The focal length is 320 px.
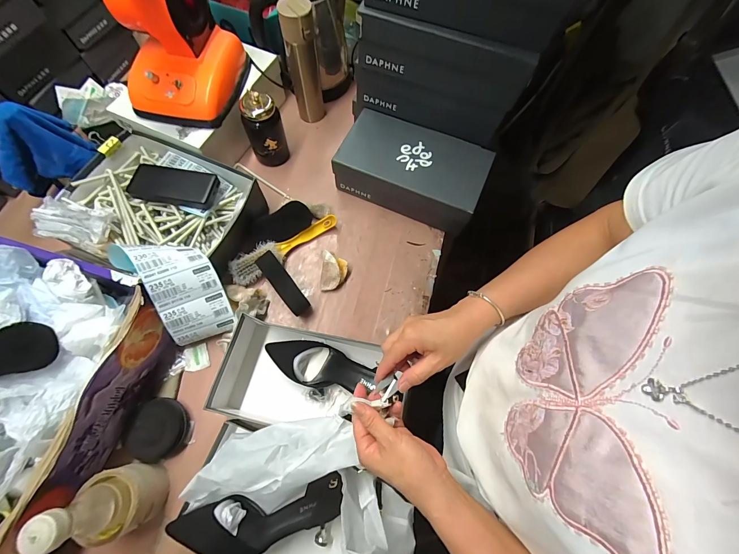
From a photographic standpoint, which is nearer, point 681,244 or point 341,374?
point 681,244

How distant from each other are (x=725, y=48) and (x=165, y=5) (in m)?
0.943

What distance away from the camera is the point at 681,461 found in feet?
0.555

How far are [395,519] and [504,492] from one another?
0.732ft

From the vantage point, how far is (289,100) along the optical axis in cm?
78.0

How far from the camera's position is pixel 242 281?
0.615 metres

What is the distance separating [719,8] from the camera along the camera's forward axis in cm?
49.7

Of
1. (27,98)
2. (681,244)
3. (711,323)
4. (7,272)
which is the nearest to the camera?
(711,323)

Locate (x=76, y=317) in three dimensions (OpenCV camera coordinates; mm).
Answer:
(-422, 58, 458)

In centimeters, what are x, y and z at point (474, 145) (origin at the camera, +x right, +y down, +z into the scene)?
(21.5, -27.2, 65.3)

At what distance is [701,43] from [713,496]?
756 millimetres

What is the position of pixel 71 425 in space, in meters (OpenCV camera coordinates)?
(-0.390, 0.194, 0.416)

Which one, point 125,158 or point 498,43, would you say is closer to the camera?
point 498,43

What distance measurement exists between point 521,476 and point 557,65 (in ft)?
2.410

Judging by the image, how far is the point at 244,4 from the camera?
28.01 inches

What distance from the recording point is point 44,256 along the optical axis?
19.36 inches

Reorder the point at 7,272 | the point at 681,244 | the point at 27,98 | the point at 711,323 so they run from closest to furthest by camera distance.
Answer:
the point at 711,323 < the point at 681,244 < the point at 7,272 < the point at 27,98

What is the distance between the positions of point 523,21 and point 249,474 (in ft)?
2.460

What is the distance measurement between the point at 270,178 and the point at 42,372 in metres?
0.505

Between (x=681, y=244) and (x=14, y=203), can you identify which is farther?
(x=14, y=203)

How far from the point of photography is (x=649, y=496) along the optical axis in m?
0.173

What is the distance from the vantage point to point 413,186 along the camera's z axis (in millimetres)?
609

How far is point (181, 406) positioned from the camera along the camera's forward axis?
1.801 feet
